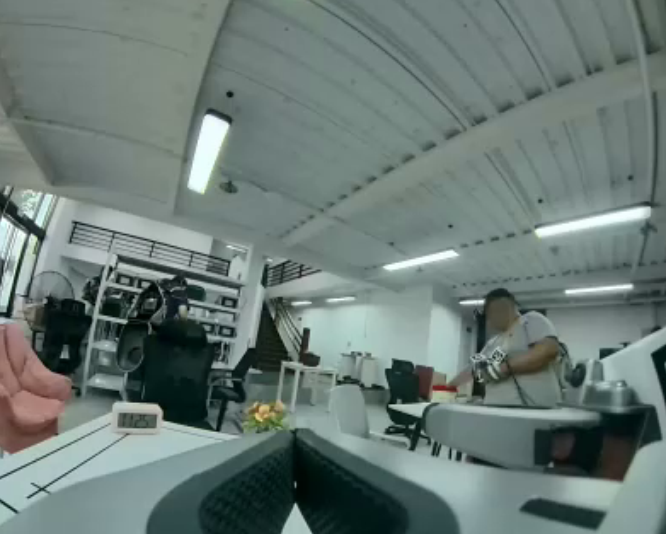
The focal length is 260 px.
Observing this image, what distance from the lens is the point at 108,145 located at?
2.081 metres

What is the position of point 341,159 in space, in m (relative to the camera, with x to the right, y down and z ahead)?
(0.099, -1.062, 2.526)

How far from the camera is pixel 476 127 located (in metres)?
1.898

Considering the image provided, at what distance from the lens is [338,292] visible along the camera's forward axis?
527.9 cm

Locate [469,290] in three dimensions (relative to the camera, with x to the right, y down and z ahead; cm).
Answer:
(293.4, 44.3, 531.9)

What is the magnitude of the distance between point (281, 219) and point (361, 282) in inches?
81.99

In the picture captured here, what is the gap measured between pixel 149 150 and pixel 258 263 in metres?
2.365

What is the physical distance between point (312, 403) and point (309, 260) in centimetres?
257.6

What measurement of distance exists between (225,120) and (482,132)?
1905mm

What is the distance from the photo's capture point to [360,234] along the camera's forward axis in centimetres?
401.4

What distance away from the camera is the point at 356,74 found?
164.5 cm

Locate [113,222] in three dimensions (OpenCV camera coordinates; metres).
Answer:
(-4.003, -0.986, 3.789)

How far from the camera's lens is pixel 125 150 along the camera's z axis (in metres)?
2.198

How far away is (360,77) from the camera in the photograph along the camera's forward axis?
1.666m

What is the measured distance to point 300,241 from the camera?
416.2cm

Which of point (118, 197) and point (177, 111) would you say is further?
point (118, 197)

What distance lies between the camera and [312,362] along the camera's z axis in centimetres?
381.7

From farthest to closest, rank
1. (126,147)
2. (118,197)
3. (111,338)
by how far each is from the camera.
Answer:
(118,197) → (111,338) → (126,147)

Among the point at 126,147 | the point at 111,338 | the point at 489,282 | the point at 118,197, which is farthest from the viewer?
the point at 489,282

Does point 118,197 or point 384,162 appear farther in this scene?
point 118,197

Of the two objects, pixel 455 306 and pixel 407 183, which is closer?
pixel 407 183

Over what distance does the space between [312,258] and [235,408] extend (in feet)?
9.361

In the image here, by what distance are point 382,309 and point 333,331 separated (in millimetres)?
1084
